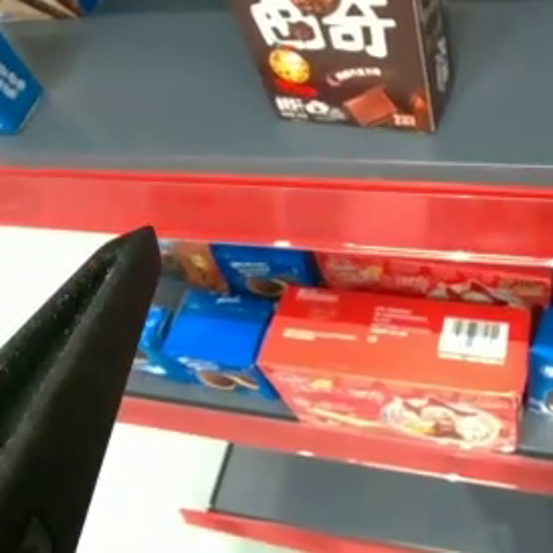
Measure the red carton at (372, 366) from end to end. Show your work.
Actual span ~ 23.8 cm
Endpoints: (261, 355), (524, 382)
Apparent span = sqrt((524 - 261)**2 + (382 - 355)**2) = 264 px
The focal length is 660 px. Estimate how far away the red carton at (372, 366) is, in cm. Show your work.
Depth = focal length * actual span / apparent span = 660 * 23.8 / 264 = 59.5 cm
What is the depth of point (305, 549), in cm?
116.3
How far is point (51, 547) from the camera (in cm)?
8.4
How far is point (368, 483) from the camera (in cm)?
110.8
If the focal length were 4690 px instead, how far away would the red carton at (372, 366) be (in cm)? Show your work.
Depth = focal length * actual span / apparent span = 4690 * 23.8 / 264 = 422.8 cm
